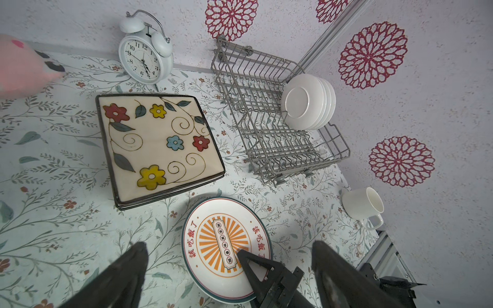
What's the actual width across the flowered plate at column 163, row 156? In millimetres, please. 208
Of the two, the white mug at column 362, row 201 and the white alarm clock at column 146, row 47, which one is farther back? white mug
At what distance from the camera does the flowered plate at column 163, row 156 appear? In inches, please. 13.6
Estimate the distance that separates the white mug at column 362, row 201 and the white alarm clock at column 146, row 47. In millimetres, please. 751
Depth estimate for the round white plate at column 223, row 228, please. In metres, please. 0.370
